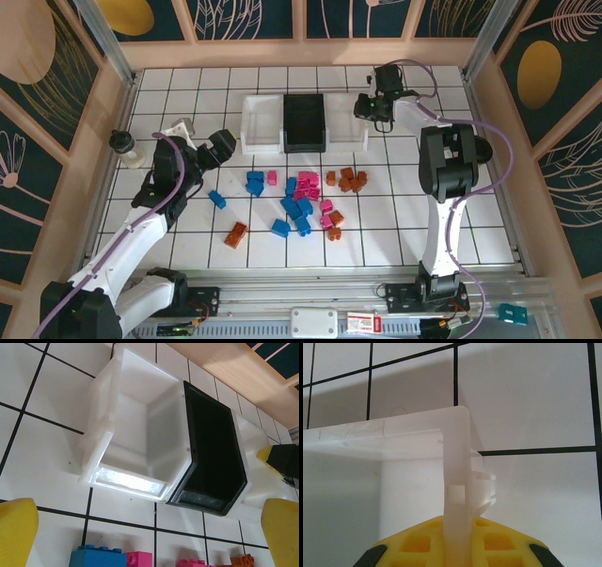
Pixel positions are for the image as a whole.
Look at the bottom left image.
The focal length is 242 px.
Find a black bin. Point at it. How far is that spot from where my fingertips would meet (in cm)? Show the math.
Where the fingertips would meet: pixel (149, 510), depth ~ 9.4 cm
Black bin: pixel (213, 457), depth ~ 42.0 cm
Ahead = object depth - fingertip depth = 42.0 - 9.4 = 32.6 cm
Right of the fingertips ~ 11.8 cm
Down from the fingertips ~ 2.8 cm
Straight-line distance = sqrt(ahead**2 + right**2 + down**2) = sqrt(32.6**2 + 11.8**2 + 2.8**2) = 34.8 cm
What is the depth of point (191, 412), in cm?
35.0
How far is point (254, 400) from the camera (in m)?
0.730
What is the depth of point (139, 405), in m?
0.399
